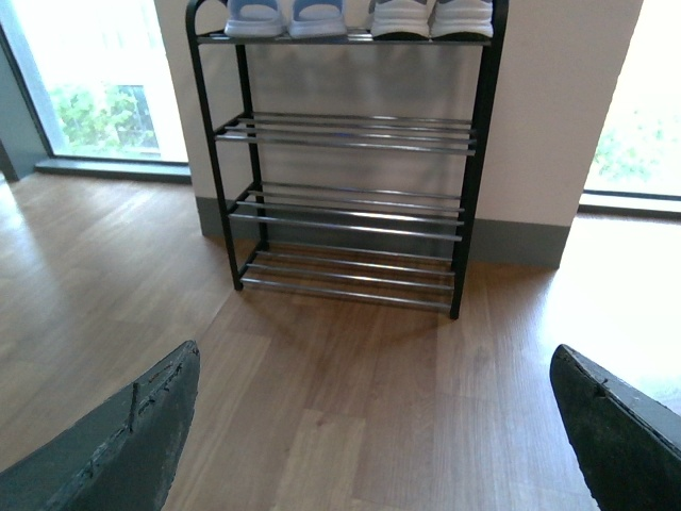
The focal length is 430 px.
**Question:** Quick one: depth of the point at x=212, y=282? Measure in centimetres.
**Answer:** Depth: 102.4cm.

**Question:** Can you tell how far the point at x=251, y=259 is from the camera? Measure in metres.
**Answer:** Around 1.068m.

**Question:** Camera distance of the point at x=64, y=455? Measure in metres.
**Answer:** Roughly 0.064m from the viewpoint.

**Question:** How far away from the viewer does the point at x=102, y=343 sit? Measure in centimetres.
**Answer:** The depth is 86.6cm.

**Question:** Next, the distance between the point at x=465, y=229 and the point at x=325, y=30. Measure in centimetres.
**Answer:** approx 41.8cm

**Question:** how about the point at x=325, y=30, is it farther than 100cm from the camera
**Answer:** No

